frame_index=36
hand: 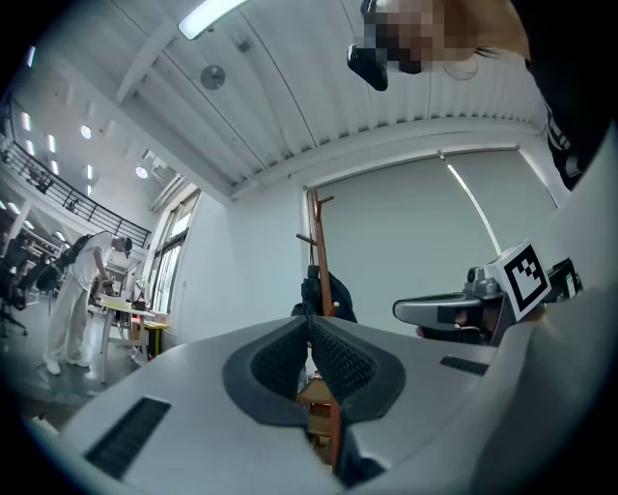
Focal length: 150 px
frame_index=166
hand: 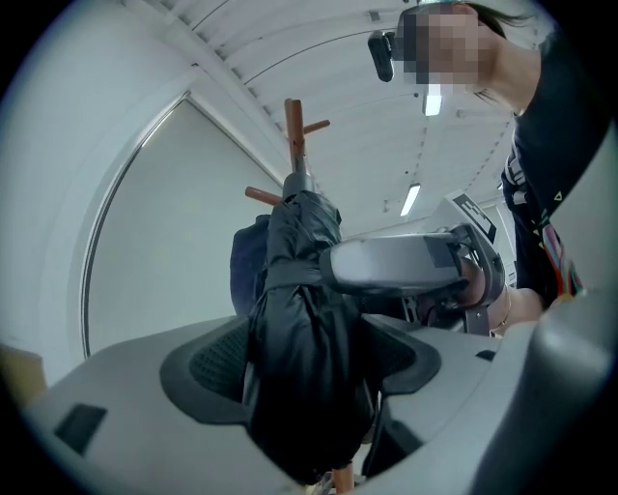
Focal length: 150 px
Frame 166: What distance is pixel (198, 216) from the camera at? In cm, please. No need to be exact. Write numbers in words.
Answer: seventy-eight centimetres
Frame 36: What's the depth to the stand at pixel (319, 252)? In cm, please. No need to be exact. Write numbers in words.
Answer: fifty-four centimetres
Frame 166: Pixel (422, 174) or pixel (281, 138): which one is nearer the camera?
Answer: pixel (281, 138)
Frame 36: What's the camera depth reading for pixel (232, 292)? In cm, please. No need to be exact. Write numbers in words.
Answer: one hundred thirty-nine centimetres
